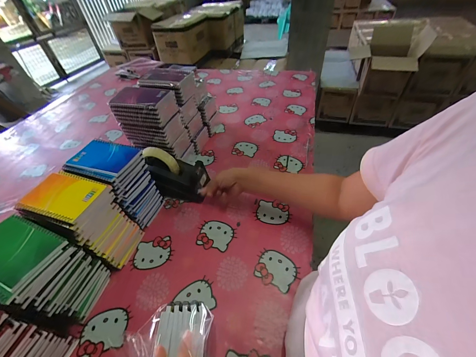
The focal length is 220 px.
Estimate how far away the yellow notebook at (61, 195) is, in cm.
40.0
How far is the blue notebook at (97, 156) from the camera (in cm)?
46.6
